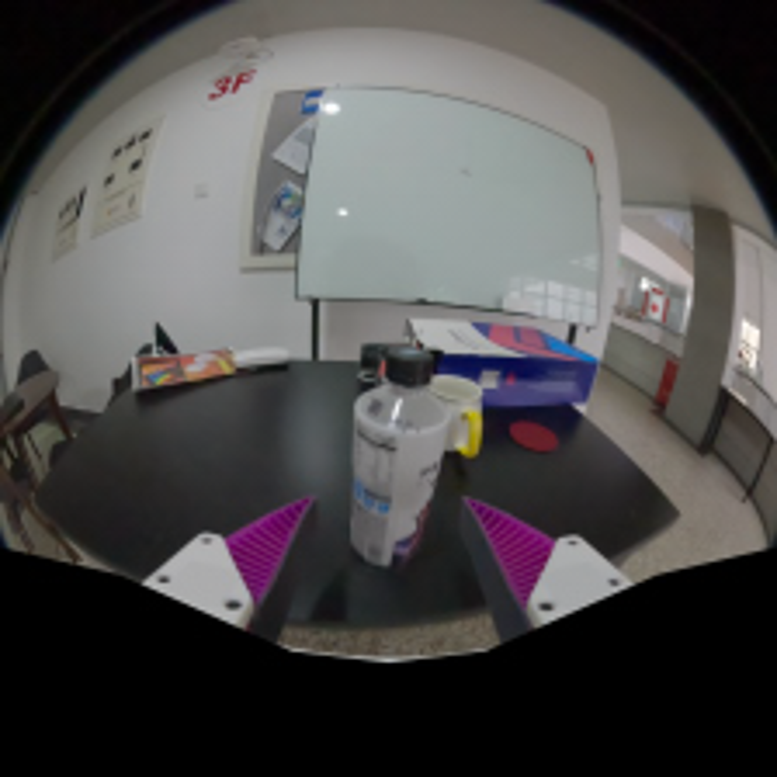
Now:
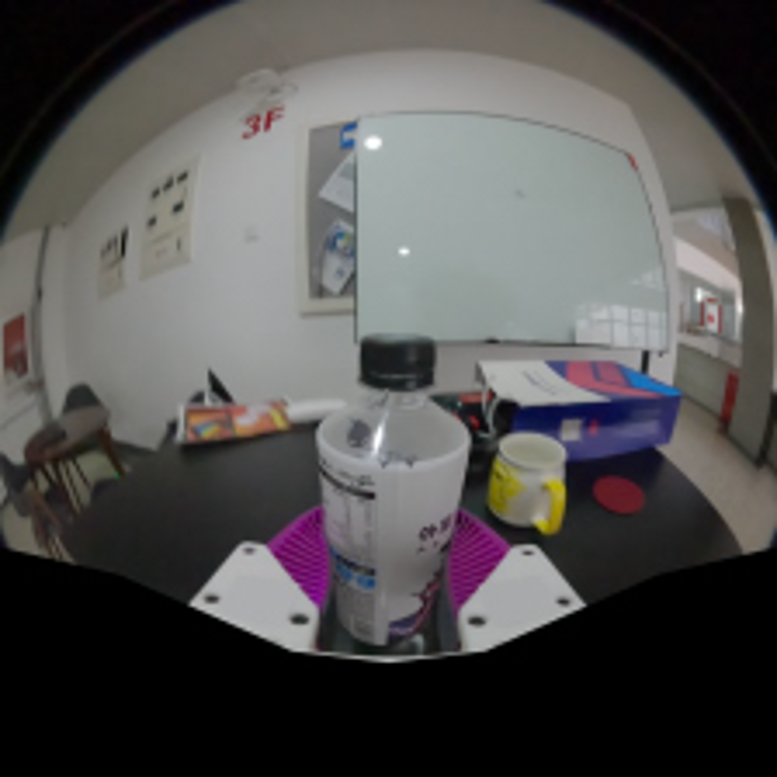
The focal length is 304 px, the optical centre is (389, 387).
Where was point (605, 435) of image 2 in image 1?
[521, 387]
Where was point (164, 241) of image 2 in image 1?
[118, 198]
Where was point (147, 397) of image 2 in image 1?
[90, 357]
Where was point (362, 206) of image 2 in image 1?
[314, 170]
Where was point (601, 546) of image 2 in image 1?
[518, 473]
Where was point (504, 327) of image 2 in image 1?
[435, 290]
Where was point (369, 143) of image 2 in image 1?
[328, 108]
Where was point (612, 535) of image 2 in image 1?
[527, 466]
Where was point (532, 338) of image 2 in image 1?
[461, 302]
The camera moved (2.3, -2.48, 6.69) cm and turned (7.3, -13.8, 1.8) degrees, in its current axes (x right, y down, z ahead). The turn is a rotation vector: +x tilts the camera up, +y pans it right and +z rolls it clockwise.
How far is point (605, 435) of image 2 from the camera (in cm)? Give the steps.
In image 1: (521, 387)
Lens distortion: too large to triangulate
Depth ≈ 41.4 cm
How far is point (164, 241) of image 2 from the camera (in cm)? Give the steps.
In image 1: (118, 198)
Lens distortion: too large to triangulate
Depth ≈ 131.2 cm
